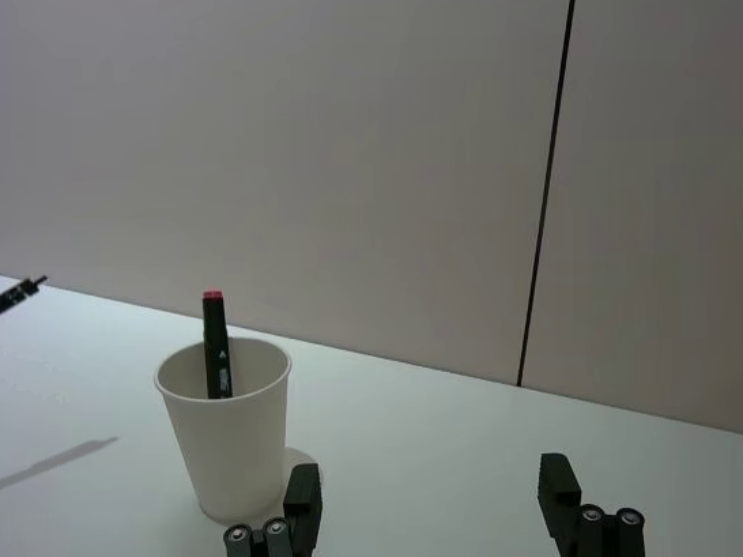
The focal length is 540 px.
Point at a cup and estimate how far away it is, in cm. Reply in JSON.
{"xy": [230, 439], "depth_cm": 34.7}
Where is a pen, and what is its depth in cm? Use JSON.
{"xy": [218, 365], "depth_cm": 38.6}
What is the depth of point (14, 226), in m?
0.715
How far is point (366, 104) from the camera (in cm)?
50.1
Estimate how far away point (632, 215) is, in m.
0.464
